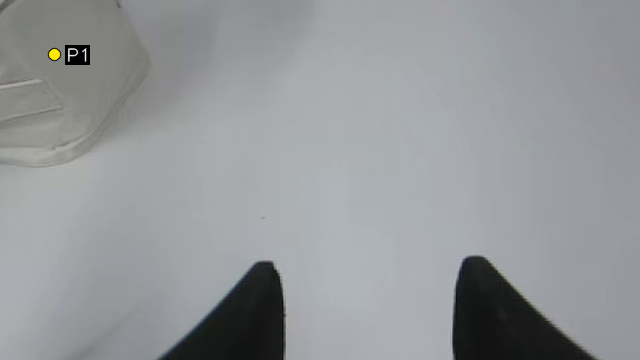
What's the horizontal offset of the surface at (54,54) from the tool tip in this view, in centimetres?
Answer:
left by 20.7
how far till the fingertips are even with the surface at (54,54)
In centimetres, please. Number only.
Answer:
30.3
